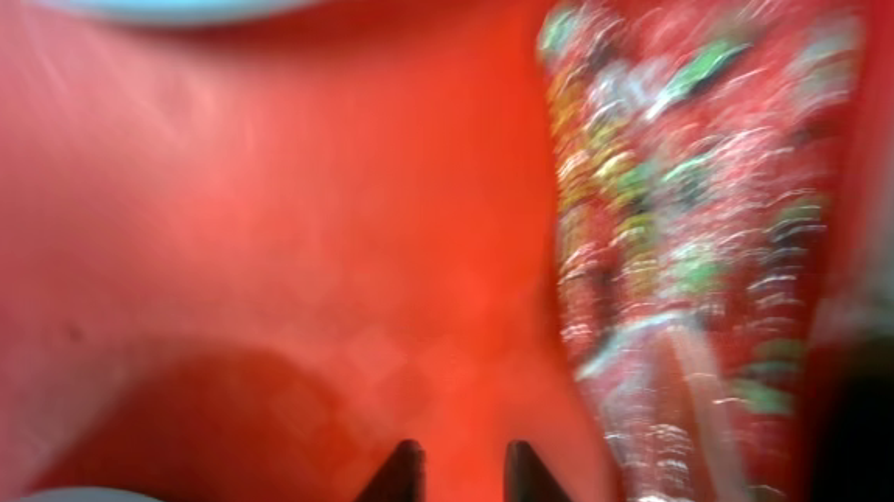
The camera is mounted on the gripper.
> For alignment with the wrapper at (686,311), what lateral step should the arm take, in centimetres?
Roughly 4.9 cm to the right for the wrapper at (686,311).
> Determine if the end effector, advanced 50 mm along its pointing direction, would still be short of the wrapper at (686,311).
nope
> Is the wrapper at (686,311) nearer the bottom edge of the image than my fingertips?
Nope.
